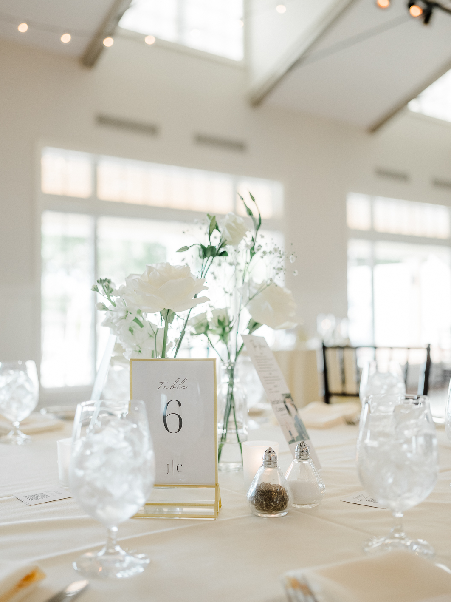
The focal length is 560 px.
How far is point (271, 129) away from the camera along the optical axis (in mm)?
7246

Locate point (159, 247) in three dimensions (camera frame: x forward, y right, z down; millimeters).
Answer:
(6781, -801, -647)

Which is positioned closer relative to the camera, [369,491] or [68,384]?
[369,491]

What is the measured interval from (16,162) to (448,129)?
7.05 m

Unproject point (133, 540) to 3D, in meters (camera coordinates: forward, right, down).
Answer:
(0.75, -0.12, 0.32)

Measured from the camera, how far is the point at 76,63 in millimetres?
5899

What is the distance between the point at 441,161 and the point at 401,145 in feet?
3.49

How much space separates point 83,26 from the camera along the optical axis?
17.5 ft

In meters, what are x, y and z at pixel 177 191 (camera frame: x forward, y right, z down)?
(6.83, -0.59, -1.33)

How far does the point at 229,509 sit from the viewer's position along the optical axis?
0.90 metres

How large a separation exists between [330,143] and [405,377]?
20.4 ft

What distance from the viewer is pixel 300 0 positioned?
606 centimetres

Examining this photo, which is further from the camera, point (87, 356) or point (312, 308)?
point (312, 308)

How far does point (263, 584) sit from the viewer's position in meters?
0.62

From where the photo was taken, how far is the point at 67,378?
6068mm

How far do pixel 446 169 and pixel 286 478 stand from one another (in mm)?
9442

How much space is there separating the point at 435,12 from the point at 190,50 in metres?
2.78

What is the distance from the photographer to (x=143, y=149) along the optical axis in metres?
6.30

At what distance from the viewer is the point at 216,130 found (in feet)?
22.3

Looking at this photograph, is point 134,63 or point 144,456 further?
point 134,63

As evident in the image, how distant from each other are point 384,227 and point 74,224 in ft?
15.9

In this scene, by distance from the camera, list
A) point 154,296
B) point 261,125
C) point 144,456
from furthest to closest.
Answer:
point 261,125
point 154,296
point 144,456

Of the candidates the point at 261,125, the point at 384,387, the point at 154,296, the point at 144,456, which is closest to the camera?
the point at 144,456
